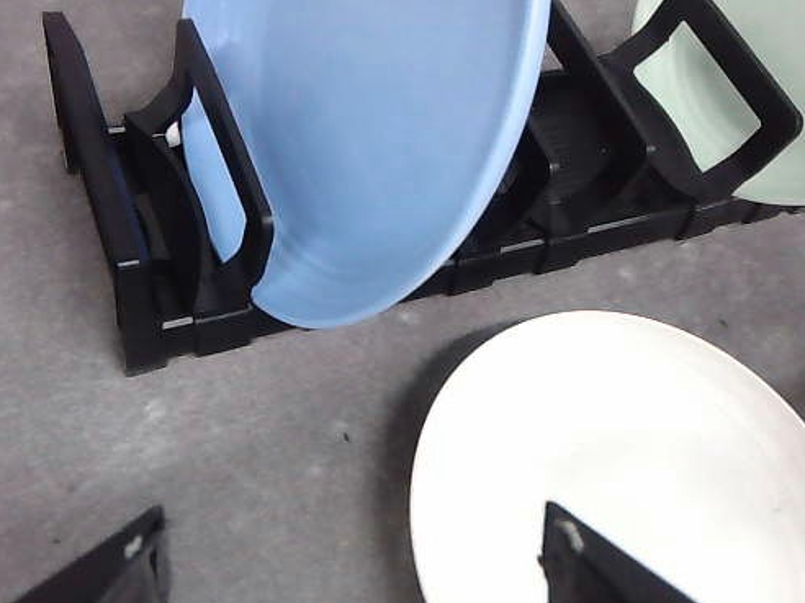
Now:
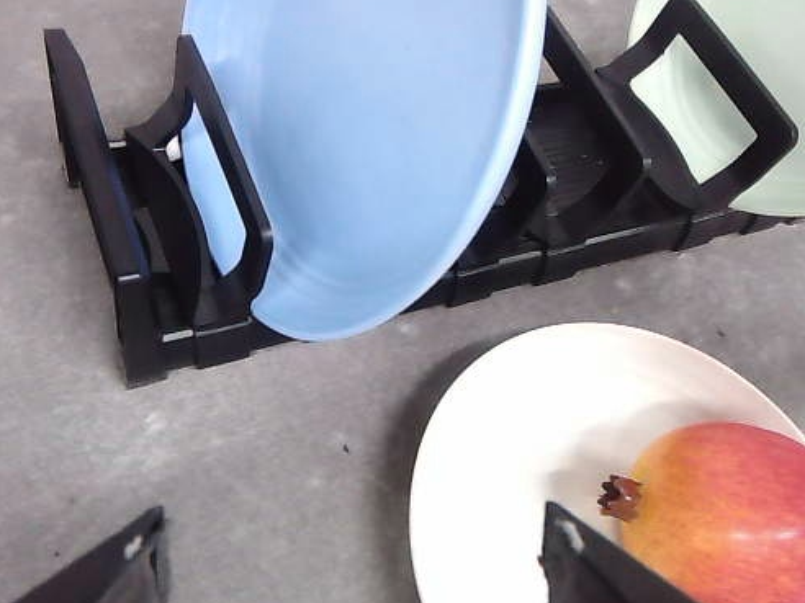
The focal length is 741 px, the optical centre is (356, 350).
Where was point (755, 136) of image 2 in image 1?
[759, 124]
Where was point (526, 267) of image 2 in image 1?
[527, 255]
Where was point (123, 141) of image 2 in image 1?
[122, 126]
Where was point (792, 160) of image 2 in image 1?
[796, 149]
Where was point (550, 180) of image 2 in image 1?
[553, 167]
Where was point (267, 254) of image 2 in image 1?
[268, 240]
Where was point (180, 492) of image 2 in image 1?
[180, 479]
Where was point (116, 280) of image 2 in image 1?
[116, 266]
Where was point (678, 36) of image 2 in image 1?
[682, 23]
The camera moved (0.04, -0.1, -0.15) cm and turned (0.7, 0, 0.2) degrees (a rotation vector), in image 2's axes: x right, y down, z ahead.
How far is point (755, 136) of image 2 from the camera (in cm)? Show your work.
Match in image 1: (759, 124)
Lens distortion: small
With the camera's turn undone = (759, 124) rotated by (-0.7, 0, -0.2) degrees = (757, 132)
Shift in y = 132 − 136 = -4 px, too small to triangulate
Depth ≈ 38.9 cm
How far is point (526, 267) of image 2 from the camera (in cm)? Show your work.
Match in image 1: (527, 255)
Lens distortion: small
With the camera's turn undone = (527, 255) rotated by (-0.7, 0, -0.2) degrees = (526, 264)
Shift in y = 264 − 267 = -3 px, too small to triangulate
Depth ≈ 37.0 cm
